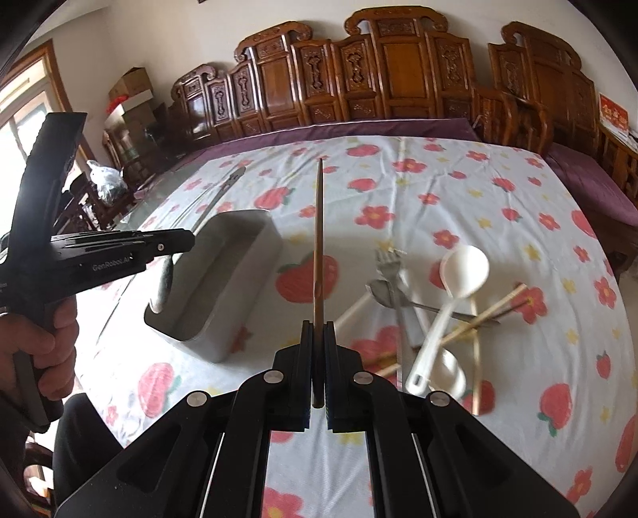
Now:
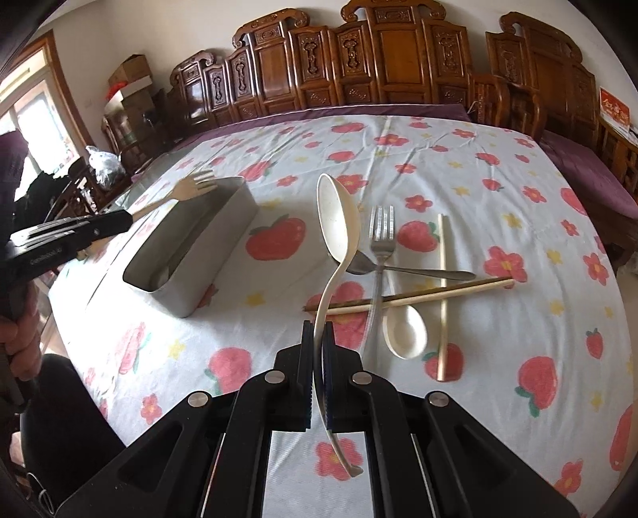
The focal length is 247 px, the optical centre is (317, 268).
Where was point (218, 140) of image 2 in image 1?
[226, 159]
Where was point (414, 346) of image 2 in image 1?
[452, 386]
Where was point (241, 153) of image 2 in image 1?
[254, 176]
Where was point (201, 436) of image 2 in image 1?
on the gripper
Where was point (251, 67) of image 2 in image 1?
[254, 81]
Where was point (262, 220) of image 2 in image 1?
[289, 256]
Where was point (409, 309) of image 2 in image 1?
[445, 352]
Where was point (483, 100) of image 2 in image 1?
[490, 115]
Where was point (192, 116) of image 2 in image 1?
[194, 131]
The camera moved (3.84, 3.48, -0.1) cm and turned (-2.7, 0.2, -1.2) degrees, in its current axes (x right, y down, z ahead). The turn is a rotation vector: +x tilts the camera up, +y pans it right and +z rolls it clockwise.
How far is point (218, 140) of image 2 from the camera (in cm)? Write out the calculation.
Same point in image 1: (226, 159)
Lens distortion: too large to triangulate
Depth ≈ 72.0 cm
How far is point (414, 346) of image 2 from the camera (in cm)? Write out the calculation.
Same point in image 1: (452, 386)
Lens distortion: too large to triangulate
Depth ≈ 17.1 cm
